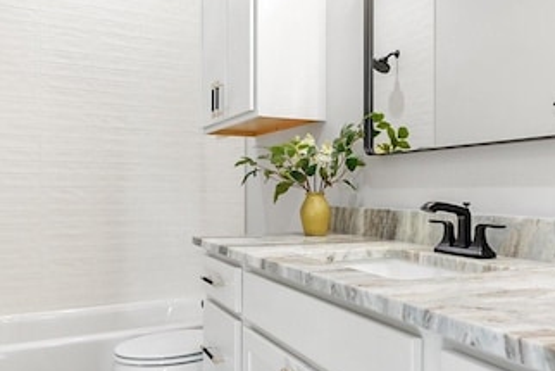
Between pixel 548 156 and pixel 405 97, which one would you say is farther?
pixel 405 97

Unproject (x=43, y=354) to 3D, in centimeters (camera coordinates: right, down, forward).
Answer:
(-110, 80, 249)

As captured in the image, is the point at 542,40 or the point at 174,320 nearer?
the point at 542,40

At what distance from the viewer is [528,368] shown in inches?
22.6

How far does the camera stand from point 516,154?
1.32 metres

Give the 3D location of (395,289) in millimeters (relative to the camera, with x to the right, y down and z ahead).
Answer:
(190, 166, 838)

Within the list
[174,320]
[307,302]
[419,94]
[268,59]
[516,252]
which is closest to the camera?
[307,302]

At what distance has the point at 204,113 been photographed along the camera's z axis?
8.33ft

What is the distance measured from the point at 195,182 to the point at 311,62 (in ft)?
4.85

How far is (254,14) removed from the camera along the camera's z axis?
201 centimetres

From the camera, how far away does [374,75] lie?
1.83 meters

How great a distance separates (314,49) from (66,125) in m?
1.64

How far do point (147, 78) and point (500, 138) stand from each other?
94.6 inches

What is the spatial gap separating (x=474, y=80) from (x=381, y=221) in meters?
0.57

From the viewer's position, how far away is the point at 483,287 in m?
0.86

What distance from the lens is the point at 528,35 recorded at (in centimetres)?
128

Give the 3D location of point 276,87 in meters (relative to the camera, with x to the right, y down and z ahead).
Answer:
(0.00, -0.38, 2.05)

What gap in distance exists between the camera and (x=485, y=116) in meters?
1.40

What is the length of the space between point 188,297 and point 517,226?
2.44m

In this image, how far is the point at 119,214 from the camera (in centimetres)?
317

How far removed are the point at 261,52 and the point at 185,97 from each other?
1419mm

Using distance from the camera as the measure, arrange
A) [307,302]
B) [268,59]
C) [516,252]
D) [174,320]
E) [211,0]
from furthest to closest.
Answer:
[174,320]
[211,0]
[268,59]
[516,252]
[307,302]
